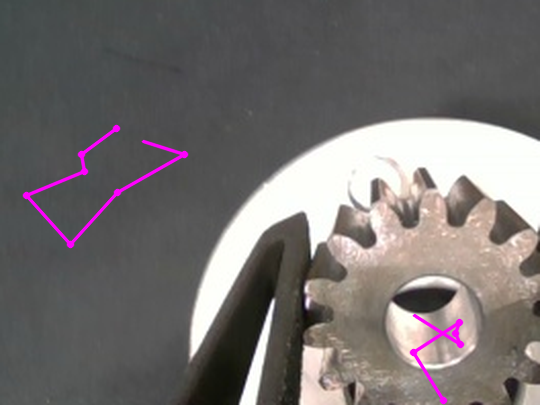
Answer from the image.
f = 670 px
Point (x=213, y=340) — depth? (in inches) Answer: 3.6 in
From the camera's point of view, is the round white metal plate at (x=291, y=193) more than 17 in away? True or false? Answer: False
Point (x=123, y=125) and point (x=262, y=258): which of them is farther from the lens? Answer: Point (x=123, y=125)
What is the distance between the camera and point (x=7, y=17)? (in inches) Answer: 8.5 in
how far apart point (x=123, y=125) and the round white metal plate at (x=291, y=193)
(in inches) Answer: 2.3 in
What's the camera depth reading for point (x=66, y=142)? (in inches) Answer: 8.4 in
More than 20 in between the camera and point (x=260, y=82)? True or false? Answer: False
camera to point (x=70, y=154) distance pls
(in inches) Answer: 8.4 in
